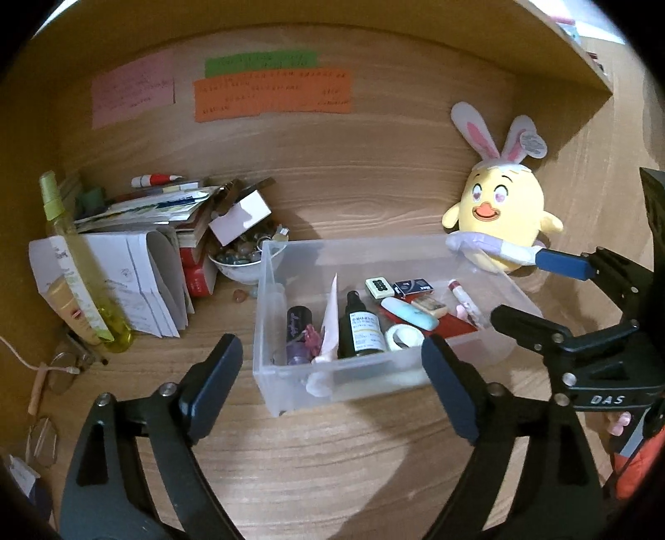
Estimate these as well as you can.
**What's the distance to the purple bottle at <297, 335> from the camera position? I need it in inches. Tell me briefly.**
About 9.1 inches.

**What's the distance to the mahjong tile at <377, 287> from the camera position? I need it in inches. Tell me briefly.**
About 11.9 inches.

**What's the distance to the tape roll at <402, 337> from the camera position? I need it in inches. Tell me briefly.**
About 9.3 inches.

**What's the distance to the yellow chick plush at <501, 216> from the camera position? I need it in inches. Tell me briefly.**
About 11.8 inches.

**What's the distance to the blue case at <410, 314> from the camera position? I need it in inches. Tell me briefly.**
About 10.1 inches.

**What's the distance to the dark spray bottle at <360, 332> from the camera position? I need it in inches. Tell me briefly.**
About 8.4 inches.

**Compute the depth of the point at <278, 147> in camera coordinates. I need it in inches. Tell me briefly.**
It's about 12.4 inches away.

**How far does the camera sit from the point at <189, 362>? I need it in inches. Tell me briefly.**
That's 8.9 inches.

